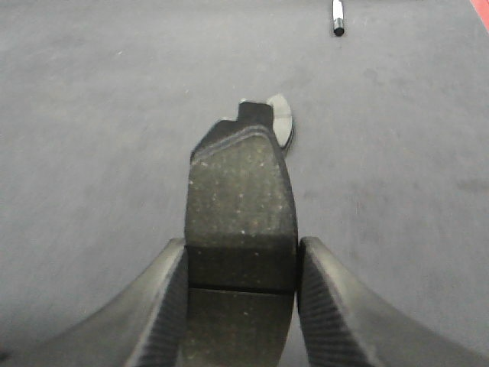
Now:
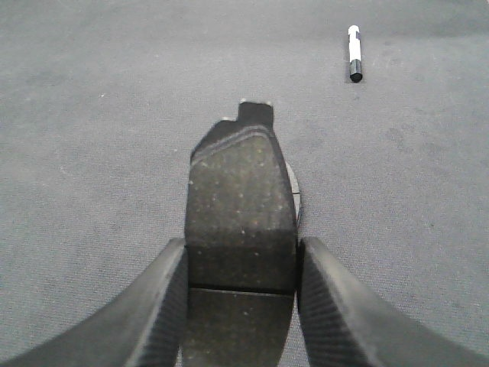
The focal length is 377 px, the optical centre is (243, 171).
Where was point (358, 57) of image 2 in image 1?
[341, 16]
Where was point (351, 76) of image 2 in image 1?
[335, 31]
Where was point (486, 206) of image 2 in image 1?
[442, 120]
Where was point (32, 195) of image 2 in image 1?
[67, 127]
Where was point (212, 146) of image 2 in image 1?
moved
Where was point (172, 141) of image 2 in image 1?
[183, 85]
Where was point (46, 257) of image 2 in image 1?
[85, 170]
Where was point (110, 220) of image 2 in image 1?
[135, 143]
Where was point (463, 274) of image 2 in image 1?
[421, 166]
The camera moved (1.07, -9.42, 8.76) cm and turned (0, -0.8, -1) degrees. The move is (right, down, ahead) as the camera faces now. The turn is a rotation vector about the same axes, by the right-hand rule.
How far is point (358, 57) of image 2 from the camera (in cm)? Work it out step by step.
Match in image 1: (341, 16)
Lens distortion: small
Corrected for the turn = (341, 16) rotated by (0, 0.8, 1) degrees = (349, 17)
Shift in y = 17 - 57 = -40 px
Pixels from centre = 17 - 171 = -154 px
Depth = (focal length * move down - pixels from centre * move ahead) / shift = (377 * (-9.42) - (-154) * 8.76) / (-40) = (-3551.34 - (-1349.04)) / (-40) = -2202.3 / (-40) = 55.1 cm
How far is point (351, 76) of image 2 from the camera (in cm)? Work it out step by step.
Match in image 1: (335, 31)
Lens distortion: small
Corrected for the turn = (335, 31) rotated by (0, 0.8, 1) degrees = (343, 32)
Shift in y = 32 - 76 = -44 px
Pixels from centre = 32 - 171 = -139 px
Depth = (focal length * move down - pixels from centre * move ahead) / shift = (377 * (-9.42) - (-139) * 8.76) / (-44) = (-3551.34 - (-1217.64)) / (-44) = -2333.7 / (-44) = 53.0 cm
